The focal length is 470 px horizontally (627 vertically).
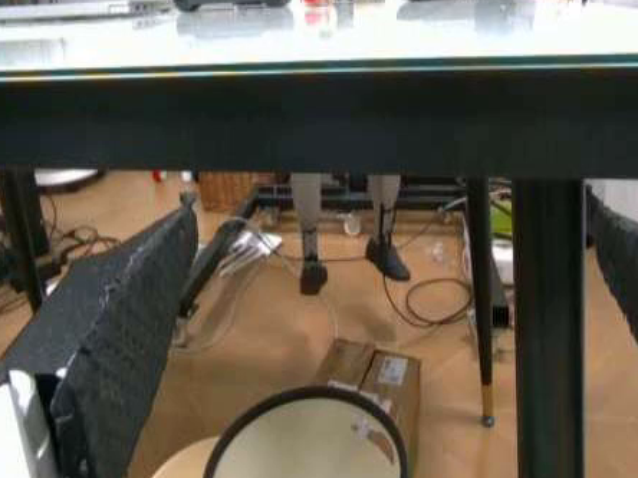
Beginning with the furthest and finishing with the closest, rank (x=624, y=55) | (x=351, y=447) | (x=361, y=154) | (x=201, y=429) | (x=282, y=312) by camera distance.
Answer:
(x=282, y=312) > (x=201, y=429) > (x=351, y=447) > (x=361, y=154) > (x=624, y=55)

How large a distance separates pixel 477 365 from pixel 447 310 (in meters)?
0.27

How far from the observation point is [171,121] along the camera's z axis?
0.26m

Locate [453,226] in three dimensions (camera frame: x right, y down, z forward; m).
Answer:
(0.621, -0.047, 2.125)

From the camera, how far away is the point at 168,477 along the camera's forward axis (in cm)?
80.7

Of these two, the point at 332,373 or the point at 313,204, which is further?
the point at 313,204

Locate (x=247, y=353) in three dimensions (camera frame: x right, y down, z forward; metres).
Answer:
(-0.219, 0.265, 1.480)

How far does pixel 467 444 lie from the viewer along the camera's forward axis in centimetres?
111.4

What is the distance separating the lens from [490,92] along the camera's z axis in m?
0.21

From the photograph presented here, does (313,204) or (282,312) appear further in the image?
(282,312)

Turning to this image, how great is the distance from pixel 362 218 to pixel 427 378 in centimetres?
84.6

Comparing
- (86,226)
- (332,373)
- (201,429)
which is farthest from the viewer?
(86,226)

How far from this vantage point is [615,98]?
0.20 m

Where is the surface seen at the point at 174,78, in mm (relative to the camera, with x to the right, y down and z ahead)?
(-75, -63, 245)

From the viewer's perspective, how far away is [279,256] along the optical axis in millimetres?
1996

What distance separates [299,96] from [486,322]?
3.132ft

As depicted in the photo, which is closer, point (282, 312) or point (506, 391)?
point (506, 391)

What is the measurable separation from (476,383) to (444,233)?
857mm

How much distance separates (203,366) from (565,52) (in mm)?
1367

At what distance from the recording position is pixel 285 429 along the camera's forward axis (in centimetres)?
62.4

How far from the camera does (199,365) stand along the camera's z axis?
1451 mm

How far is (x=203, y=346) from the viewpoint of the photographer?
1522 millimetres

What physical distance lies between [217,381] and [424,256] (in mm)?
932
